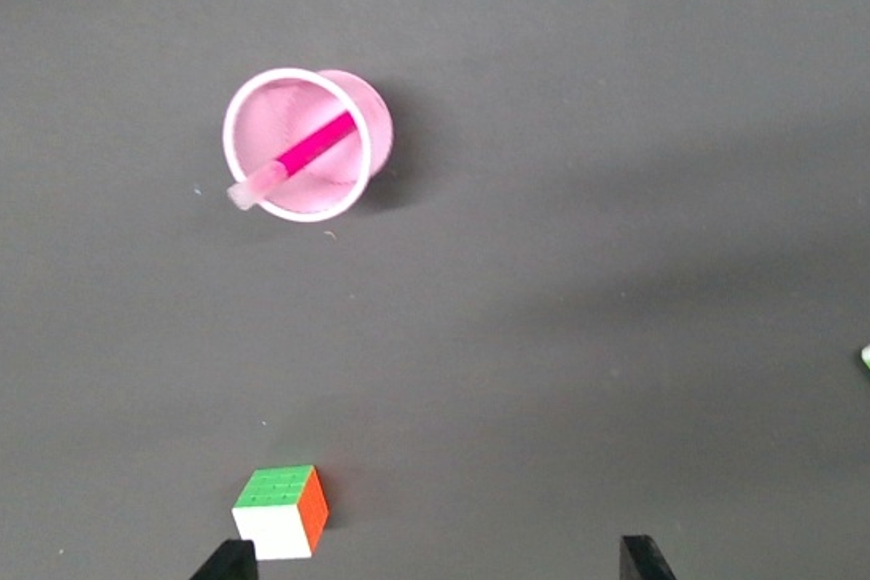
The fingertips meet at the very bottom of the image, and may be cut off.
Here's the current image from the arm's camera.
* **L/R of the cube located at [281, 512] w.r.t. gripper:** Left.
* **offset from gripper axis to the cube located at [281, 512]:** Left: 16.6 cm / down: 11.9 cm.
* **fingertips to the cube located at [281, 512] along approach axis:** 37.2 cm.
